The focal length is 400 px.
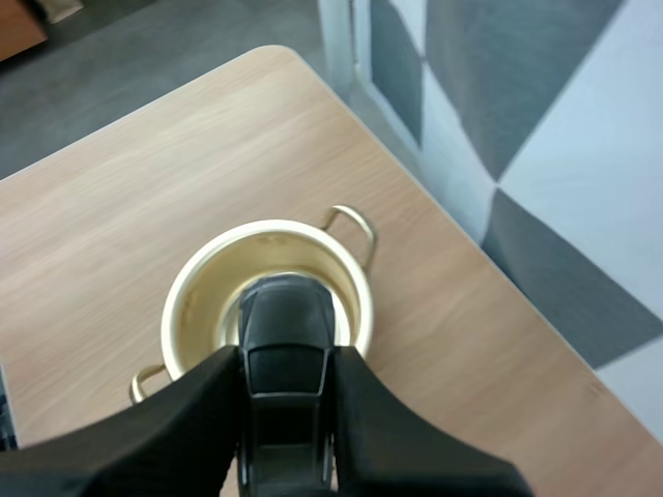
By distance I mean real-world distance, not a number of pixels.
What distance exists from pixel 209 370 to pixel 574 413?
0.996 ft

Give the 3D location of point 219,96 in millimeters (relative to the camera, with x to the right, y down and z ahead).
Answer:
(-130, -176, 455)

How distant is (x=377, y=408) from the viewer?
0.08 meters

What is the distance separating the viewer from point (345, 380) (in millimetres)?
92

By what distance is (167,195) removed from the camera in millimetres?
432

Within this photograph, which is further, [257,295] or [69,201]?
[69,201]

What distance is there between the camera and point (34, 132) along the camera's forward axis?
1.48m

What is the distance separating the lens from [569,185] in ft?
0.94

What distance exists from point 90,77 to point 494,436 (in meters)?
1.80

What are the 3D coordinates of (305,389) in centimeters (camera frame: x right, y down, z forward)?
(-0.7, 3.5, 10.1)

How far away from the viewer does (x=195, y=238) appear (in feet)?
1.34

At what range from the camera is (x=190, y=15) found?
5.054ft

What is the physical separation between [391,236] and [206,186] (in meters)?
0.20

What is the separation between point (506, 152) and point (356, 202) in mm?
135

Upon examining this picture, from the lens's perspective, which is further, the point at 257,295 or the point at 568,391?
the point at 568,391

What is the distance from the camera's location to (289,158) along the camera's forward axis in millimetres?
408

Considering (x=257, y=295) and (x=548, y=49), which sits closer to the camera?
(x=257, y=295)

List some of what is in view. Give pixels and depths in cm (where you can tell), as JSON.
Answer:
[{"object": "dark toy car", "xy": [287, 388], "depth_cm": 10.1}, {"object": "pot", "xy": [210, 287]}]
